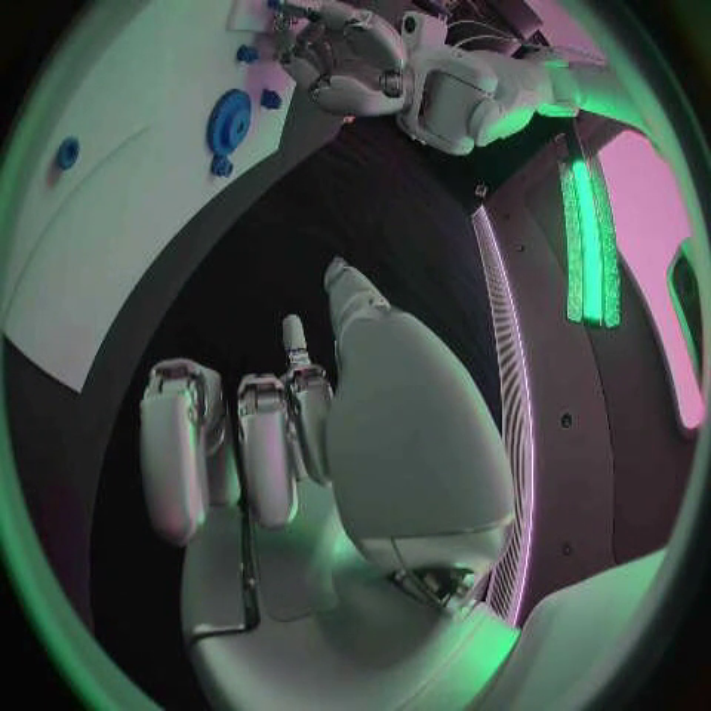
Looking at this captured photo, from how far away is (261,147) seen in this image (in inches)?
8.73

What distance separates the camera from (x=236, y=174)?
20.6 centimetres

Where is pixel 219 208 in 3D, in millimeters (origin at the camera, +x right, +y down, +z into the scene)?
(-189, -172, 227)

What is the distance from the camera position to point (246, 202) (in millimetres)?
295

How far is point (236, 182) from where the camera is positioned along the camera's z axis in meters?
0.231

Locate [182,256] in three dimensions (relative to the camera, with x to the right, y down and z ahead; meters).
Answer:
(-0.217, -0.103, 0.196)

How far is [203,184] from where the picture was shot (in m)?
0.158

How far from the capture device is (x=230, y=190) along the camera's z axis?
0.228 m

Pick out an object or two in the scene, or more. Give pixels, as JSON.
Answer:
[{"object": "board", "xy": [134, 222]}, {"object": "gear", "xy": [230, 120]}]

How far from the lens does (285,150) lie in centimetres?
30.7

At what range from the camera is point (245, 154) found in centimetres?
19.8
